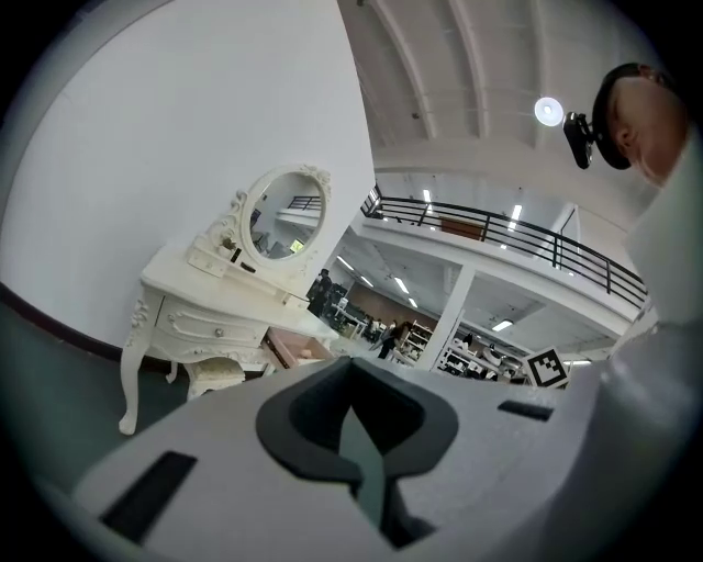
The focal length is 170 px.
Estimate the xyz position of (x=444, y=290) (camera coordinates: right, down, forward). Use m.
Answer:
(2.487, 0.351, 3.983)

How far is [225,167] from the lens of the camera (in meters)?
0.581

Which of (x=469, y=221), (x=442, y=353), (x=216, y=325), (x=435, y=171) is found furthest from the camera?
(x=435, y=171)

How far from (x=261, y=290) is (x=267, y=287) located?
0.040 meters

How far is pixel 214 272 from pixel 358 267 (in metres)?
5.435

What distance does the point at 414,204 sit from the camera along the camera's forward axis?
3.607 meters

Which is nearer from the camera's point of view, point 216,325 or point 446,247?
point 216,325

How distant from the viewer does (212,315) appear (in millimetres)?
427

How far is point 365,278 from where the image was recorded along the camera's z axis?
610.2 centimetres

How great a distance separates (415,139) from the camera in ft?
12.468

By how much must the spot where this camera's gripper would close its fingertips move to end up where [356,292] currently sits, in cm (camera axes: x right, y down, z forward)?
(27.1, 55.5, 631.1)

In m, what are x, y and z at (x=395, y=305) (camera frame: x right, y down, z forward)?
(1.707, 1.054, 5.881)

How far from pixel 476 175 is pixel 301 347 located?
15.324 ft

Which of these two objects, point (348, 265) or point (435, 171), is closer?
point (435, 171)

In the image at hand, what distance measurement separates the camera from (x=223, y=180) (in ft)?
1.968

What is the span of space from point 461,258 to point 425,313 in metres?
3.554

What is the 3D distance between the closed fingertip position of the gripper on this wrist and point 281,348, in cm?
59.7

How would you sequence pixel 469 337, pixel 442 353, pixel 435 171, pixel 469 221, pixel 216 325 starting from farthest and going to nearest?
pixel 435 171, pixel 469 221, pixel 469 337, pixel 442 353, pixel 216 325

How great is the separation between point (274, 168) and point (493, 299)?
4.073 m

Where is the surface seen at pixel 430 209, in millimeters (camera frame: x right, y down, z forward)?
(1819, -1534, 3366)

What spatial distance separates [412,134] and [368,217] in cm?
306.3

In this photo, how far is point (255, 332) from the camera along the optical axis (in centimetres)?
58.8

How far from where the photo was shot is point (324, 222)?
112.1cm

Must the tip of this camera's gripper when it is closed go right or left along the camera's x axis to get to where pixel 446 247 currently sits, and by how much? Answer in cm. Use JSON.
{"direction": "right", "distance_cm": 164.7}

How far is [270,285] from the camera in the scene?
35.38 inches

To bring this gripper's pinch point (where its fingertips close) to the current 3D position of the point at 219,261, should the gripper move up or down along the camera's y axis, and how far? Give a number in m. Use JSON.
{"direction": "up", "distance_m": 0.121}

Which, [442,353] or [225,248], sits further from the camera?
[442,353]
